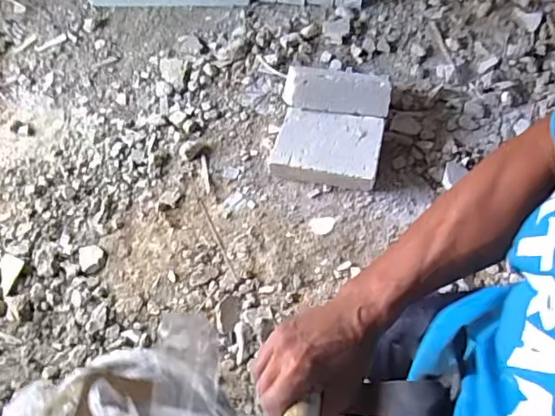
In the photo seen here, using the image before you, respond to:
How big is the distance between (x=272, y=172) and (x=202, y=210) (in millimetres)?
234

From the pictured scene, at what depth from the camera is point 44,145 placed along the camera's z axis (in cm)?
154.4

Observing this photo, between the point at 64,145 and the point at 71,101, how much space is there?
0.161m

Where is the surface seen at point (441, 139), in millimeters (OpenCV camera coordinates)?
(512, -215, 1608)

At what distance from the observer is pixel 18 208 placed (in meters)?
1.441

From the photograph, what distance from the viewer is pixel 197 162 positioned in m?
1.546

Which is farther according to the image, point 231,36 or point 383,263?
point 231,36

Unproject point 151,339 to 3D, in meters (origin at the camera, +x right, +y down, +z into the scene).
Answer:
(-0.330, 0.344, 1.327)

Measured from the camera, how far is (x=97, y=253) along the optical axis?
1407mm

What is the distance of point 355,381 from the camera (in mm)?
476

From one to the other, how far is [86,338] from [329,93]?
3.104ft

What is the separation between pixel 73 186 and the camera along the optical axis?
4.880 feet

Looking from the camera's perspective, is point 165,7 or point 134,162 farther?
point 165,7

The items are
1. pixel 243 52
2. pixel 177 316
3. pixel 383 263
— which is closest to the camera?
pixel 383 263

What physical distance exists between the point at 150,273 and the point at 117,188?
0.289m

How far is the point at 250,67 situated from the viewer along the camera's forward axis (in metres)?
1.697

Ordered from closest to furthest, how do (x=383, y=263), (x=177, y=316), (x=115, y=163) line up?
1. (x=383, y=263)
2. (x=177, y=316)
3. (x=115, y=163)

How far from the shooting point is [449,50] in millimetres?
1781

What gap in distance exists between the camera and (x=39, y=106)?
1593 millimetres

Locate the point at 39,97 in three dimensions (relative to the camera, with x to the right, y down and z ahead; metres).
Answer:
(-0.762, -0.355, 1.606)

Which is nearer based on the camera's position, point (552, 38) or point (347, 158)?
point (347, 158)

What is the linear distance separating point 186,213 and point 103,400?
0.961 meters

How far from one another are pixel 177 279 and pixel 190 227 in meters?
0.159
